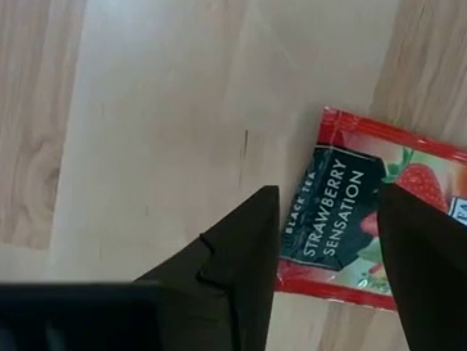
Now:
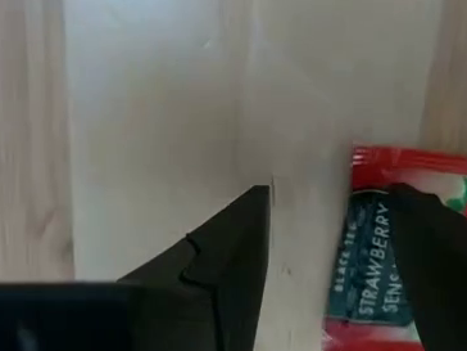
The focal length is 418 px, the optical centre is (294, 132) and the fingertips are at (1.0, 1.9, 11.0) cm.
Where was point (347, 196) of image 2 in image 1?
[310, 151]
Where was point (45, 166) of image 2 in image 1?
[49, 95]
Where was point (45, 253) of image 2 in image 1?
[32, 175]
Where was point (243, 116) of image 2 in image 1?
[231, 79]
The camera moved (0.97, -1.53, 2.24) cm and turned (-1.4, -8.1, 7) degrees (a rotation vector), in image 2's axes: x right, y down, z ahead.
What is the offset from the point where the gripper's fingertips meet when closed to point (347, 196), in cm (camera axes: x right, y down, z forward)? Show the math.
Same point in image 1: (310, 151)
Lens distortion: small
With the camera's turn undone = (310, 151) rotated by (1.4, 8.1, -7) degrees = (371, 135)
Disparity in y = 135 - 196 = -61 px
Pixels from centre = 135 - 132 = 3 px
Depth = (focal length × move down - pixels from centre × move ahead) / disparity = (418 × (-1.53) - 3 × 2.24) / (-61) = (-639.54 - 6.72) / (-61) = -646.26 / (-61) = 10.6 cm
Right of the camera = (x - centre x) × depth / focal length = (347 - 294) × 10.6 / 418 = 1.3 cm
Down from the camera = (y - centre y) × depth / focal length = (196 - 132) × 10.6 / 418 = 1.6 cm
From the fingertips = (right, down, depth) - fingertips = (1.3, 1.6, 10.6) - (1.0, 1.9, 11.0) = (0.3, -0.3, -0.4) cm
Between the fingers? yes
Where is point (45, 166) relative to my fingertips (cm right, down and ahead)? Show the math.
Same point in image 1: (49, 95)
Lens distortion: small
With the camera's turn undone = (49, 95) rotated by (1.4, 8.1, -7) degrees = (119, 112)
Disparity in x = 119 - 45 = 74 px
Pixels from centre = 119 - 294 = -175 px
Depth = (focal length × move right - pixels from centre × move ahead) / disparity = (418 × 0.97 - (-175) × 2.24) / 74 = (405.46 - (-392)) / 74 = 797.46 / 74 = 10.8 cm
Right of the camera = (x - centre x) × depth / focal length = (45 - 294) × 10.8 / 418 = -6.4 cm
Down from the camera = (y - centre y) × depth / focal length = (166 - 132) × 10.8 / 418 = 0.9 cm
From the fingertips = (right, down, depth) - fingertips = (-6.4, 0.9, 10.8) - (1.0, 1.9, 11.0) = (-7.4, -1.0, -0.2) cm
Between the fingers? no
